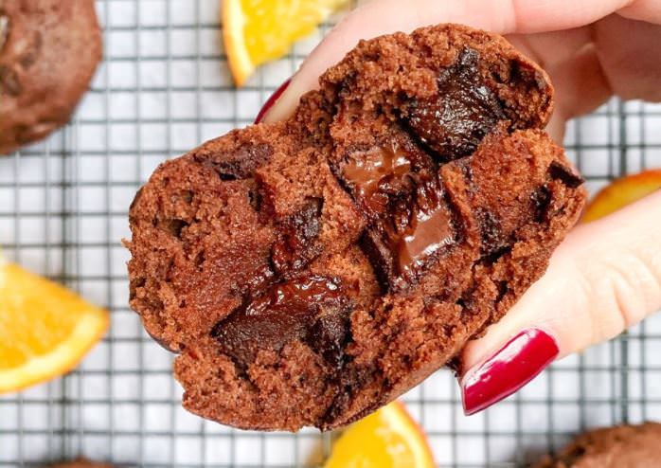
Which one is more distant from the lens: the spot at 331,371 or the spot at 404,5?
1) the spot at 404,5
2) the spot at 331,371
1) the spot at 404,5
How far off is the chocolate cookie at pixel 354,233 from whoever took this picture?
1) 16 centimeters
2) 10 centimeters
3) 6 centimeters
1) 16 centimeters
i need the depth for the spot at 498,193
1) 10 centimeters
2) 26 centimeters
3) 16 centimeters
3) 16 centimeters
distance from camera to the spot at 316,309?
1) 25 centimeters
2) 39 centimeters
3) 16 centimeters
4) 10 centimeters
3) 16 centimeters
What is the distance between the spot at 316,309 and the spot at 404,5, measured point to point?
1) 12 centimeters
2) 7 centimeters
2) 7 centimeters
